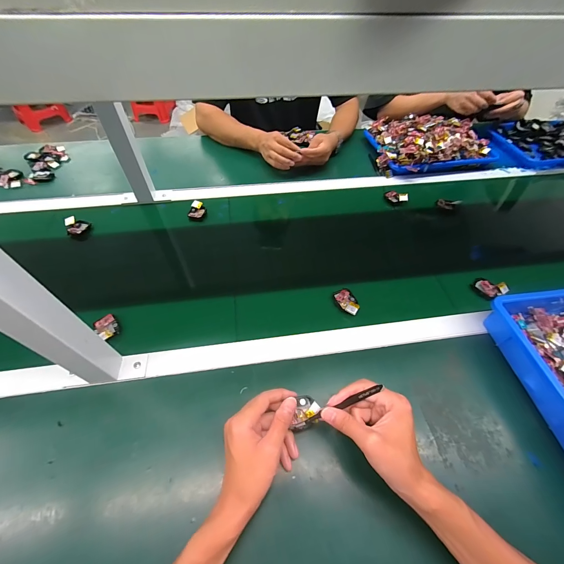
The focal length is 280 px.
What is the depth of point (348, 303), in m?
0.51
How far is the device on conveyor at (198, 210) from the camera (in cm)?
65.9
